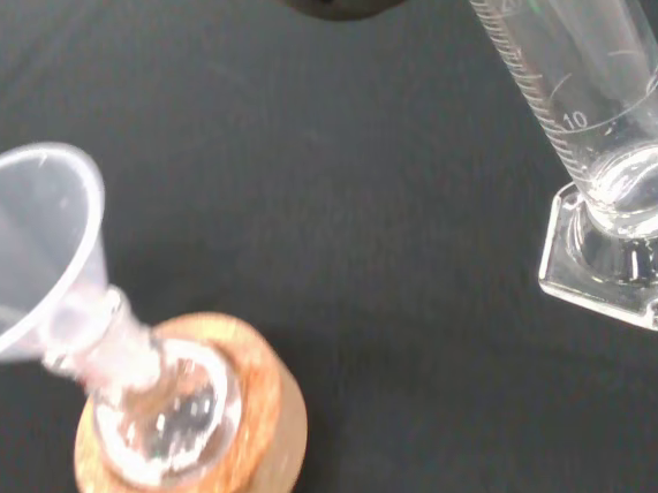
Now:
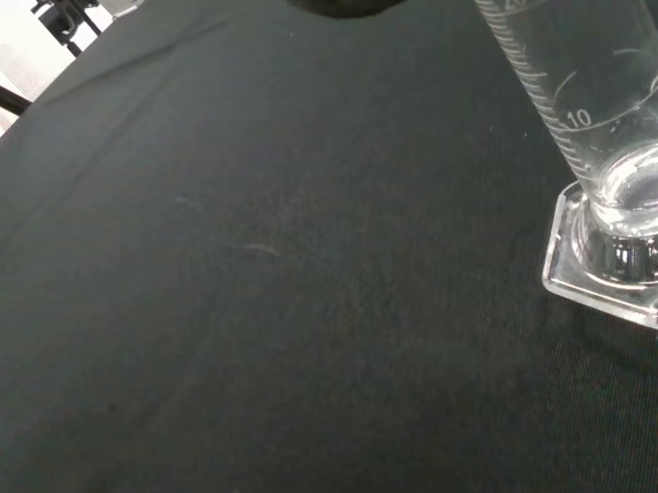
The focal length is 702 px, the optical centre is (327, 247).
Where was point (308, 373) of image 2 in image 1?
[366, 238]
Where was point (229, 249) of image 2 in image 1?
[284, 126]
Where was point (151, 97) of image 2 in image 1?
out of view
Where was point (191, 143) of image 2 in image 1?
[226, 11]
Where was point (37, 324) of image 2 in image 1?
[95, 153]
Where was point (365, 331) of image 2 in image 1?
[409, 215]
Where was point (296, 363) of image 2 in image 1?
[356, 229]
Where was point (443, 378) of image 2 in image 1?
[467, 256]
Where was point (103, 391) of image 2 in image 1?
[183, 222]
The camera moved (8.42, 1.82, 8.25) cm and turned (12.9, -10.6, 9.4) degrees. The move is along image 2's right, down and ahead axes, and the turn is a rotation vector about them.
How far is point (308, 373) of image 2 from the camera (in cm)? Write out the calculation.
Same point in image 1: (366, 238)
Lens distortion: small
Corrected for the turn = (366, 238) rotated by (-12.9, 10.6, -9.4) degrees = (513, 382)
Parallax in x = 513 - 308 = 205 px
Pixels from centre = 513 - 327 = 186 px
Depth = (focal length · move right - pixels from centre · move ahead) / parallax = (702 · 8.42 - 186 · 8.25) / 205 = (5910.84 - 1534.5) / 205 = 4376.34 / 205 = 21.3 cm
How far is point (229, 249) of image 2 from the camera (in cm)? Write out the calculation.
Same point in image 1: (284, 126)
Lens distortion: small
Corrected for the turn = (284, 126) rotated by (-12.9, 10.6, -9.4) degrees = (408, 283)
Parallax in x = 408 - 229 = 179 px
Pixels from centre = 408 - 327 = 81 px
Depth = (focal length · move right - pixels from centre · move ahead) / parallax = (702 · 8.42 - 81 · 8.25) / 179 = (5910.84 - 668.25) / 179 = 5242.59 / 179 = 29.3 cm
